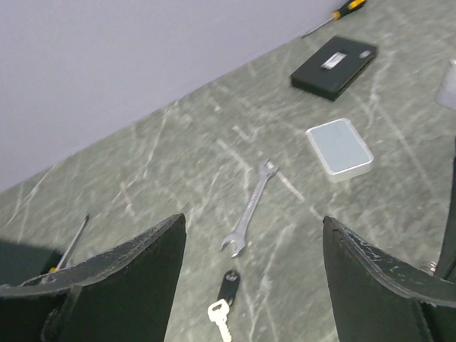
### Which side of the gripper, left or right, faces away from the key at x=219, y=308 in the camera image?
right

### Would shifting the gripper to the left, as the camera sees it, shrink its sideways misalignment with the key at x=219, y=308?
yes

